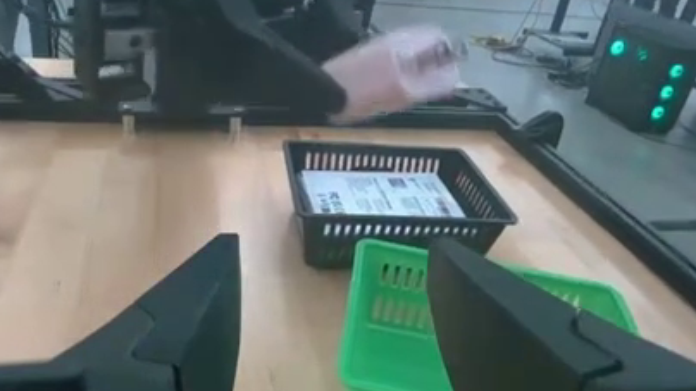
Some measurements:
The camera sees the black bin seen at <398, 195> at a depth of 0.435 m.
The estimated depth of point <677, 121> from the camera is 3.368 m.
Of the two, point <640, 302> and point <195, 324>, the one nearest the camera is point <195, 324>.
